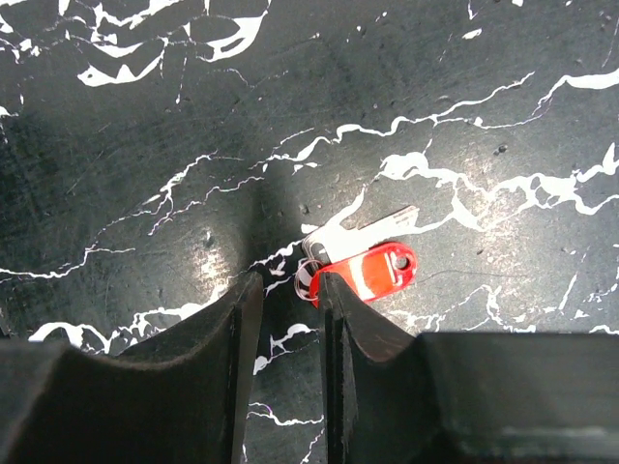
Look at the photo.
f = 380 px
(1) Would you say the surface at (289,373) is behind the surface at (350,379), depth-wise, from the camera's view?
Solution: Yes.
(2) What is the Euclidean distance between the surface at (298,248) and the surface at (408,258)? Roughly is fine. Tell me briefly.
Solution: My estimate is 5cm.
(3) Give an estimate of the distance between the surface at (271,296) and the surface at (250,357). Roughly is fine. Tell me briefly.
Solution: 6cm
(4) closer one? the surface at (250,357) / the surface at (298,248)
Tell me briefly.
Solution: That's the surface at (250,357).
(5) Give me the range from the camera to the surface at (486,290). Roughly is fine. Tell me briefly.
Solution: It's about 17cm away.
(6) camera to the surface at (271,296) distance pls
Roughly is fine. Tell me briefly.
Solution: The camera is 17cm from the surface at (271,296).
(7) In this photo, does the surface at (408,258) lie less than 30cm from the point the shot was taken from?
Solution: Yes.
